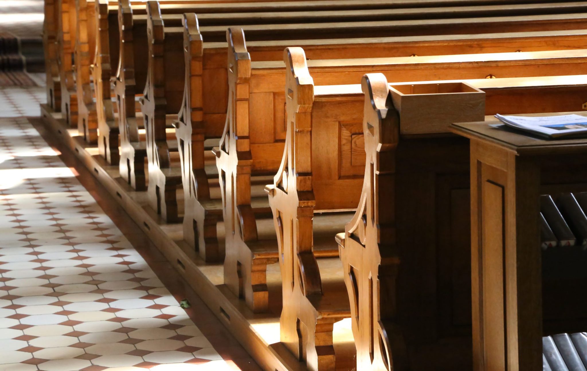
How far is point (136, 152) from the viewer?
1125 centimetres

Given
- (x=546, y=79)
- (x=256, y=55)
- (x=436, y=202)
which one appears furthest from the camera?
(x=256, y=55)

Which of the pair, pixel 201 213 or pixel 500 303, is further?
pixel 201 213

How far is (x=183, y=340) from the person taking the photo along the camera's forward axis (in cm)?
732

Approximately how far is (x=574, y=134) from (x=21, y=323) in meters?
4.56

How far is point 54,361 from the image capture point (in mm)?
6871

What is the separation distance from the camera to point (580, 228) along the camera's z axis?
169 inches

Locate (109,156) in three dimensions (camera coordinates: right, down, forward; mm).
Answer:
(-1449, -226, 12969)

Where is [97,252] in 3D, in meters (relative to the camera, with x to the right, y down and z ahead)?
(-1.18, 0.40, 9.88)

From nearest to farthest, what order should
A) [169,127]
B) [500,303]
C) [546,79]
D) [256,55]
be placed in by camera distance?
1. [500,303]
2. [546,79]
3. [256,55]
4. [169,127]

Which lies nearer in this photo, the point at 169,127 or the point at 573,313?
the point at 573,313

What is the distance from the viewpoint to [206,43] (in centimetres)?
870

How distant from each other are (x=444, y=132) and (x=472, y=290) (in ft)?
1.95

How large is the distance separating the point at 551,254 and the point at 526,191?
60 cm

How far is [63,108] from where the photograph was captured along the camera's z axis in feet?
54.7

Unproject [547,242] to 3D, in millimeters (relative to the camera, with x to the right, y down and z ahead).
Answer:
(650, 146, 4223)

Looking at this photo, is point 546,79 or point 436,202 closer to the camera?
point 436,202

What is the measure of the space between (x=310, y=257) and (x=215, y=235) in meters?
2.45

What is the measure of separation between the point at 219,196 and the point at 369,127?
4843mm

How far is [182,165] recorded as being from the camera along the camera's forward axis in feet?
30.0

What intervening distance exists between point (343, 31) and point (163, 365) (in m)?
3.52

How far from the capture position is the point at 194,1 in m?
12.7

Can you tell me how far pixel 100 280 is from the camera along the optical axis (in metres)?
8.93
